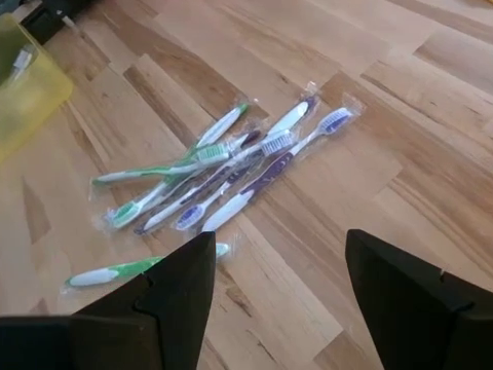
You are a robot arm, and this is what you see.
the toothbrush at (338,117) in-plane gripper correction = right 7 cm; up 1 cm
approach-axis distance from the gripper tips to the toothbrush at (338,117) = 22 cm
